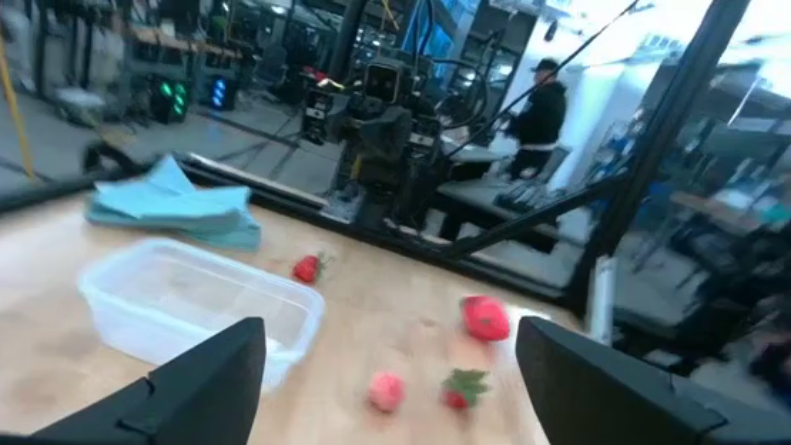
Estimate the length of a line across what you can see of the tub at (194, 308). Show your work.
Actual size: about 17.3 cm
Edges: (81, 274), (309, 350)
Apparent size = sqrt((309 - 81)^2 + (350 - 274)^2) = 240 px
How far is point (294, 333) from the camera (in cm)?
42.7
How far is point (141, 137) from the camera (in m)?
3.360
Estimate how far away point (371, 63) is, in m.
0.575
